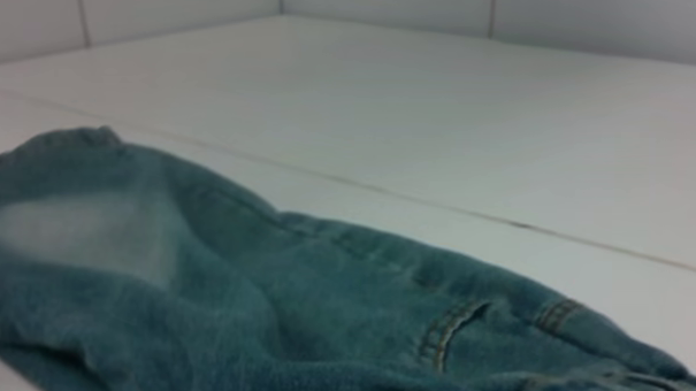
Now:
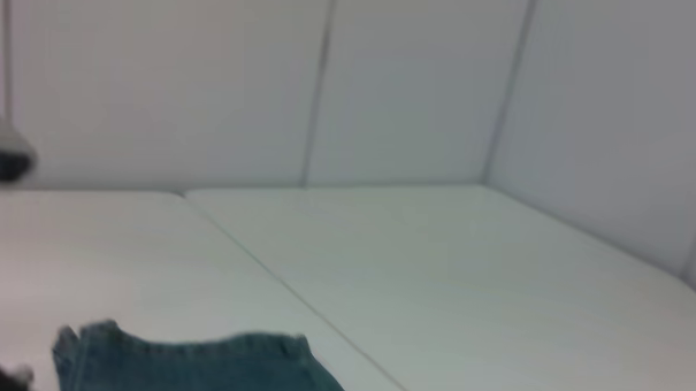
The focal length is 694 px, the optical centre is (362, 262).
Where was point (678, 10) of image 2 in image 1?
out of view
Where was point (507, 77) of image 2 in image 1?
out of view
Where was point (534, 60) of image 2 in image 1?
out of view
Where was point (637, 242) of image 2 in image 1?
[441, 19]
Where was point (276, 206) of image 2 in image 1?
[64, 65]
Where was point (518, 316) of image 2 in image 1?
[347, 92]
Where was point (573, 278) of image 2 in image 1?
[391, 59]
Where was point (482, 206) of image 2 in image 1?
[287, 30]
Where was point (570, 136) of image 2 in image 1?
out of view
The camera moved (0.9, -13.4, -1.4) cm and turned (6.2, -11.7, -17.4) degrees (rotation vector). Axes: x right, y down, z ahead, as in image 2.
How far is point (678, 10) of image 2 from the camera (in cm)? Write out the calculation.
In image 1: out of view, so can't triangulate
Depth by eye: about 91.7 cm
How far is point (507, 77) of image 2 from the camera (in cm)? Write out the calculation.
In image 1: out of view, so can't triangulate
Depth by eye: about 110.4 cm
